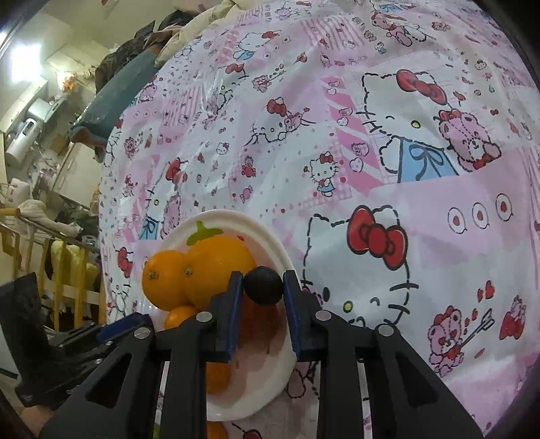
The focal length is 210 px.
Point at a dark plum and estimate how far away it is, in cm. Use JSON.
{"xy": [263, 285], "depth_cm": 10.9}
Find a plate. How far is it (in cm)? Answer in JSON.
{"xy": [236, 216], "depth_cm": 17.8}
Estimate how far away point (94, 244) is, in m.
1.570
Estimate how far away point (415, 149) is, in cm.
11.6
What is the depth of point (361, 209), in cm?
12.9
